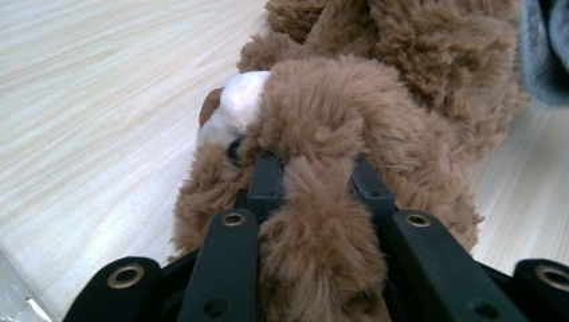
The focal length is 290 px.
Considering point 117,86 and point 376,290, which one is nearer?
point 376,290

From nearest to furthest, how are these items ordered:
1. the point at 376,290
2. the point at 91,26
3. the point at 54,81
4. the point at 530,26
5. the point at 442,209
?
the point at 376,290
the point at 442,209
the point at 530,26
the point at 54,81
the point at 91,26

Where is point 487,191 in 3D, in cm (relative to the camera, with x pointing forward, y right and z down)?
(21.2, 14.9, 2.2)

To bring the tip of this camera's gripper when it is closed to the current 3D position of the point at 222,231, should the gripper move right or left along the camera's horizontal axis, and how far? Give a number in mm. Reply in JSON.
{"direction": "left", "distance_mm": 24}

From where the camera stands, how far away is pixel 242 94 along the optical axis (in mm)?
111

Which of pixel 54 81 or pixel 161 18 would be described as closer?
pixel 54 81

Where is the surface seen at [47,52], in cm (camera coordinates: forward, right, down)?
(22.6, -18.5, -8.5)

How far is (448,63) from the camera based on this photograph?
134 millimetres

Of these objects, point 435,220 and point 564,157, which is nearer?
point 435,220

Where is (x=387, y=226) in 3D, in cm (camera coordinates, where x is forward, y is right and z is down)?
(7.7, 2.7, 1.7)

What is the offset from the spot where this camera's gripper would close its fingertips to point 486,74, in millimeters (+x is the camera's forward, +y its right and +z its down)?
(24, 87, -49)

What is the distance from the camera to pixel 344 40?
0.187 metres

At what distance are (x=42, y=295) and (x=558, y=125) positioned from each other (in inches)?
15.57

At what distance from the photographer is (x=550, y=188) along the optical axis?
0.723 feet

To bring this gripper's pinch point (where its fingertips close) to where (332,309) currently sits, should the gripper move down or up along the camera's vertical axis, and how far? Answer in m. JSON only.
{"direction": "down", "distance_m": 0.026}

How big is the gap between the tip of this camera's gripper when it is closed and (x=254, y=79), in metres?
0.045

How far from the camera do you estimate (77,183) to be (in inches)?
6.97

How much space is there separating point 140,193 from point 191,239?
0.098 m

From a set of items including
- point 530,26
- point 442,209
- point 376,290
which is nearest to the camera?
point 376,290

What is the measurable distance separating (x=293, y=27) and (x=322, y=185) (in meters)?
0.215

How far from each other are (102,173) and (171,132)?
50mm

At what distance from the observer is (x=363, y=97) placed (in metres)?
0.099

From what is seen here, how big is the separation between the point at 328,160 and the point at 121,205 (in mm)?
142

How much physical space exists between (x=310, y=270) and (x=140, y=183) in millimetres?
150

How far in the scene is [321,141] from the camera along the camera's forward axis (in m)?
0.092

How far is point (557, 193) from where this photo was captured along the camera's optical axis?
0.218m

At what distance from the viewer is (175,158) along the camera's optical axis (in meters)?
0.193
